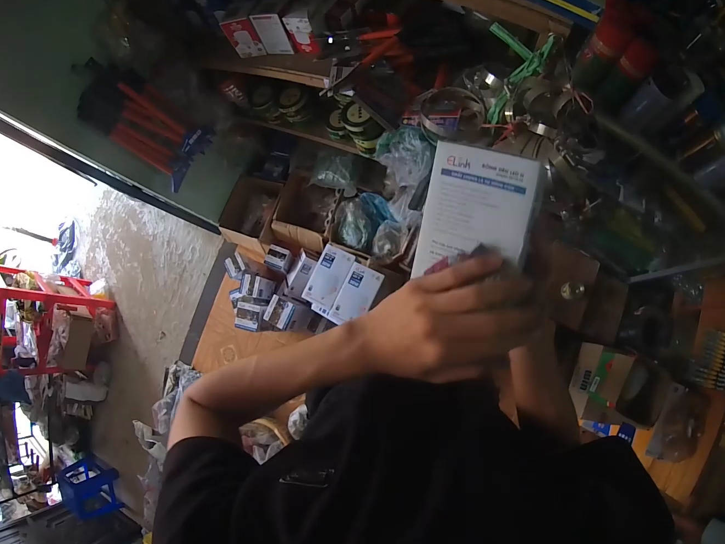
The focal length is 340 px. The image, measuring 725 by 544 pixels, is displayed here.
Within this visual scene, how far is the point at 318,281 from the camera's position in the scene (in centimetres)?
103.1

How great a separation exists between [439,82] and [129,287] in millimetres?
2099

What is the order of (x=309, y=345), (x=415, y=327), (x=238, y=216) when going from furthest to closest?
(x=238, y=216) → (x=309, y=345) → (x=415, y=327)

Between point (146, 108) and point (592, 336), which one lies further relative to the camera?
point (592, 336)

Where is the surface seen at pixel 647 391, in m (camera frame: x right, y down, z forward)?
(0.945, 0.395, 0.780)

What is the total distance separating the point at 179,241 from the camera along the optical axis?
1788 millimetres

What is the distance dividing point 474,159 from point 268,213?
1255 millimetres

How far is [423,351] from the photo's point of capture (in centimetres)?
28.5

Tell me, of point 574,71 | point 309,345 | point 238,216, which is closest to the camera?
point 309,345

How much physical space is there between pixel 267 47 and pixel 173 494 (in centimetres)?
91.7

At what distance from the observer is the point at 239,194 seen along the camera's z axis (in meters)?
1.567

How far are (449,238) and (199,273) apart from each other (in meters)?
1.731

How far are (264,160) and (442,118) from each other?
3.315 ft

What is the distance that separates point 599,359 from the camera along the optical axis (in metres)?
0.980

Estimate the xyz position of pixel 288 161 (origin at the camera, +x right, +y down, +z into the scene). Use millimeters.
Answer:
(-315, -468, 1364)

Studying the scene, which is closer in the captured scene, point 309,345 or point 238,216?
point 309,345

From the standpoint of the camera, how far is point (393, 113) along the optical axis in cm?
64.8

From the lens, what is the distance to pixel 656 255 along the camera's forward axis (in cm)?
96.2

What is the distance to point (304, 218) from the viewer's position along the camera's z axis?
157.6 cm

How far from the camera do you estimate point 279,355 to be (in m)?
0.354

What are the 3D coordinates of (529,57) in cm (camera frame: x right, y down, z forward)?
(21.7, -29.3, 34.9)

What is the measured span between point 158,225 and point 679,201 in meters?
2.446

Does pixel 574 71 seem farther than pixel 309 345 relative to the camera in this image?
Yes
